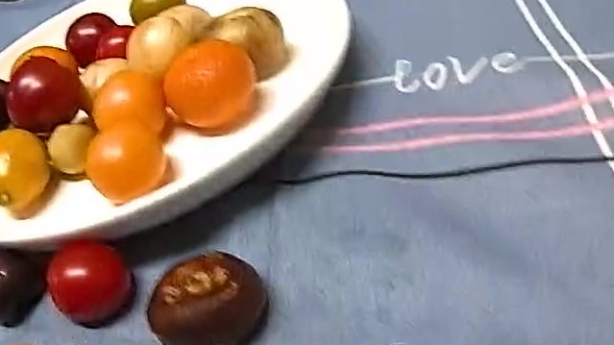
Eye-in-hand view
Prompt: If the arm reached for the image centre instead of the red fruit @ (44, 96), which way would it be off from the red fruit @ (44, 96), left or right?
Response: Right

Prompt: To push the dark fruit @ (209, 301) toward the red tomato @ (87, 274), should I put my hand on the left or right side of the dark fruit @ (209, 301), as seen from the camera?
Response: Right

Prompt: If you read the photo like a line of Hebrew text, does the dark fruit @ (209, 301) come before or after the middle?
Response: After

Prompt: If the photo were mistakenly rotated 180 degrees and then flipped left-to-right, which side of centre would the red tomato @ (87, 274) be on, left or right?
Response: Left

Prompt: If the red fruit @ (44, 96) were perfectly sharp in this shot, would any blur on the dark fruit @ (209, 301) come from it being in front of the focus or behind the focus?
Response: In front of the focus

Prompt: If the photo is rotated 90 degrees clockwise, which ends up farther right: the red fruit @ (44, 96) or the red tomato @ (87, 274)?
Response: The red fruit

